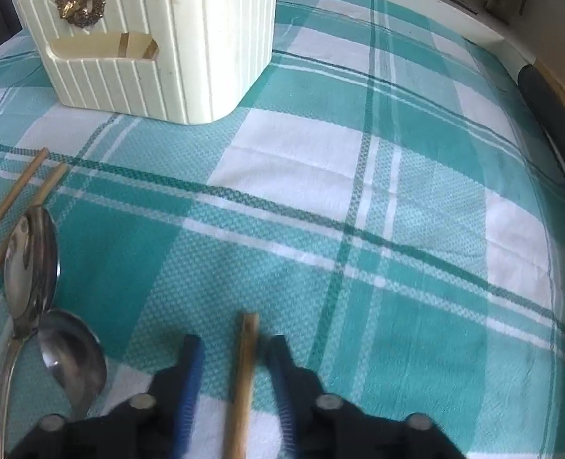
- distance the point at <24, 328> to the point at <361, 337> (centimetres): 16.3
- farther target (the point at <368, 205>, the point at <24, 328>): point at <368, 205>
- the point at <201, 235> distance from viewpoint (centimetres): 14.5
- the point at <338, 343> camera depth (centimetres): 12.7
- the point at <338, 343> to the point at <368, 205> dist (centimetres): 7.9
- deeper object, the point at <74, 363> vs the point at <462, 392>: point at <462, 392>
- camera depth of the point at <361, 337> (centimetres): 12.9
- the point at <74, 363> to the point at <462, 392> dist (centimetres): 18.3
